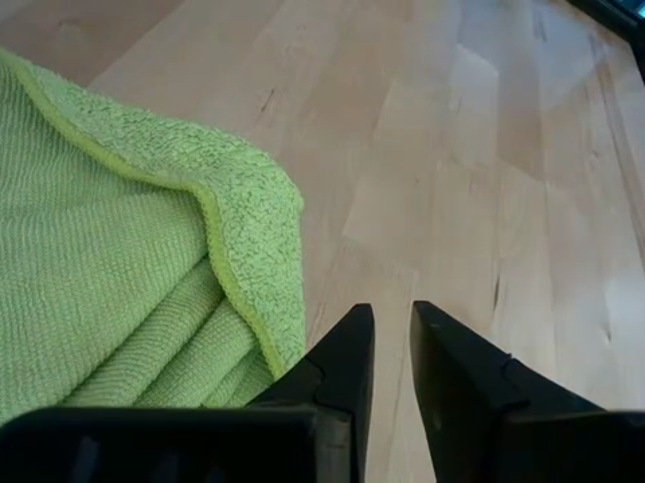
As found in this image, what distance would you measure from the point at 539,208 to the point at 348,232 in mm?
166

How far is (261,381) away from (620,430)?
135 millimetres

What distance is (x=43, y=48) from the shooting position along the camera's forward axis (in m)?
0.208

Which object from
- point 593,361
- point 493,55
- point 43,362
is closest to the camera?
point 43,362

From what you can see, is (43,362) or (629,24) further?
(629,24)

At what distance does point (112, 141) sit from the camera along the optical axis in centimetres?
17.2

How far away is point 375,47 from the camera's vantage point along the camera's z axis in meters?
0.325

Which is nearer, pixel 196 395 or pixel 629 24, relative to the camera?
pixel 196 395

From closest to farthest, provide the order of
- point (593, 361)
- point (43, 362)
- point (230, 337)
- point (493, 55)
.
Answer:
point (43, 362)
point (230, 337)
point (593, 361)
point (493, 55)

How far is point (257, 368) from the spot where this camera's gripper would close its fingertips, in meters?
0.066

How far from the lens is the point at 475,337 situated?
8.2cm

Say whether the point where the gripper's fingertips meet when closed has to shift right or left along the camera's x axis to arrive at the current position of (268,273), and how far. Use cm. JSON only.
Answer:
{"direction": "left", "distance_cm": 3.6}

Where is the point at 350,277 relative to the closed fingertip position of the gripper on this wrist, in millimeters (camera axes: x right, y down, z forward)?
(-2, -3, 101)

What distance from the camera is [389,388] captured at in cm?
18.7

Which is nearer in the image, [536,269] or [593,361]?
[593,361]

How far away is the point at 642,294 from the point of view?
0.994 ft

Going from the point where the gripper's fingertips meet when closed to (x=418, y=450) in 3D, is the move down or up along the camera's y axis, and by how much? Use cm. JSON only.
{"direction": "down", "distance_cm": 6.7}

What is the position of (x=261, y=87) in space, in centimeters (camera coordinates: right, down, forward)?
(-3.5, -8.8, 25.2)

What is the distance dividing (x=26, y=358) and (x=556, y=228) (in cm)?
30.9

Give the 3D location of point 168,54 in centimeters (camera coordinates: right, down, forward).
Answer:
(-8.2, -10.0, 23.7)

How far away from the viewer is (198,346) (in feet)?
0.467

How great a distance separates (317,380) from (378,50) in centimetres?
31.1

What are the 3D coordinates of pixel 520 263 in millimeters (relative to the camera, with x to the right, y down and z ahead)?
(124, 14, 265)

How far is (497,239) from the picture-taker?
26.9 cm

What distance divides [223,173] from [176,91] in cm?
8.2

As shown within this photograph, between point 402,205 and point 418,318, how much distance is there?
0.162 meters

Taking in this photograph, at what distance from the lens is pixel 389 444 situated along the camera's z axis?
0.572ft
